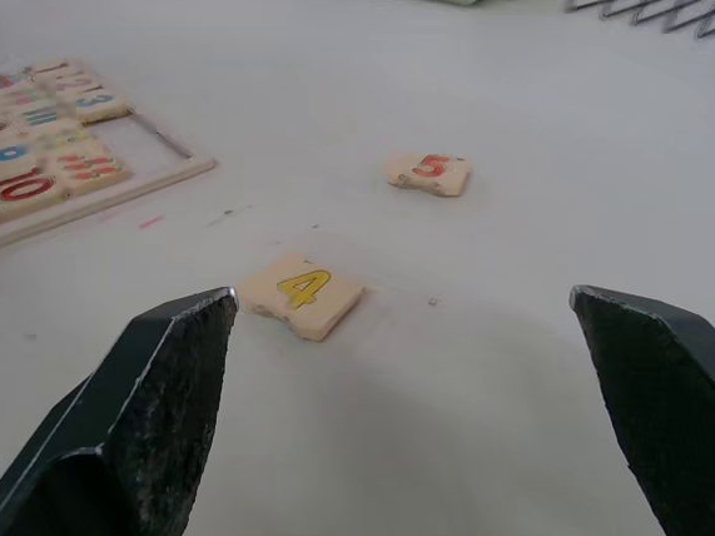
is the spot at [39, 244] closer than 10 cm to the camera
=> No
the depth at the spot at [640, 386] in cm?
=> 7.8
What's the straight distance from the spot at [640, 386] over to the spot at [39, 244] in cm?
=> 20.3
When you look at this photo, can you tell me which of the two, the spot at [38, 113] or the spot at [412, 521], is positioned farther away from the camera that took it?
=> spot at [38, 113]
